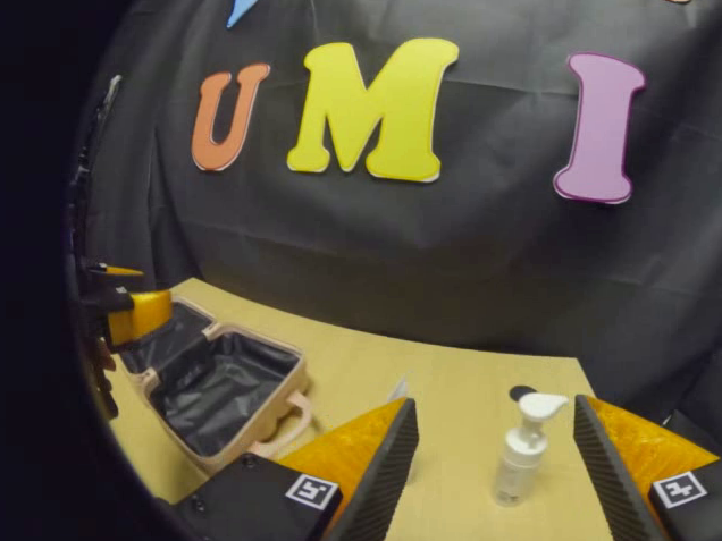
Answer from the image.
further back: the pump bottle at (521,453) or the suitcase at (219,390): suitcase
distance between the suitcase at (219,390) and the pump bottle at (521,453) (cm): 49
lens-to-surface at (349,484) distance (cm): 9
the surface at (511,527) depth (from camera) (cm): 32
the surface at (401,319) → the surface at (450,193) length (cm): 33
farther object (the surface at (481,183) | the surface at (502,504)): surface at (481,183)
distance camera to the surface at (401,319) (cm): 82
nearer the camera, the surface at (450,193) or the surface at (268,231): surface at (450,193)
